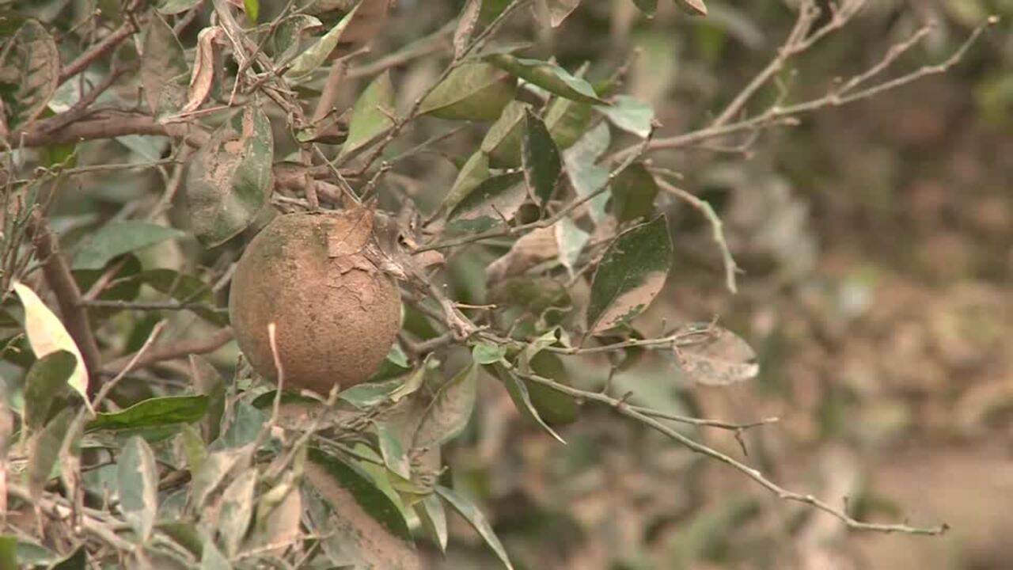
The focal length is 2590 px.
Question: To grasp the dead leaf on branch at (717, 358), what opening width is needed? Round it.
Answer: 3 cm.

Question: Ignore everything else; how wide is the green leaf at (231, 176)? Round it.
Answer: 3 cm.

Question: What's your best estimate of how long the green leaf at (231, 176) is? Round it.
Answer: 6 cm.

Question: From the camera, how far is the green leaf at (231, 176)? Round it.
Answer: 98 cm.

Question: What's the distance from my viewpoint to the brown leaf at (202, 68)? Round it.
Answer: 97 cm.

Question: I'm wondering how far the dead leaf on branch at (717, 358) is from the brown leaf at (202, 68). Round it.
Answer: 30 cm.

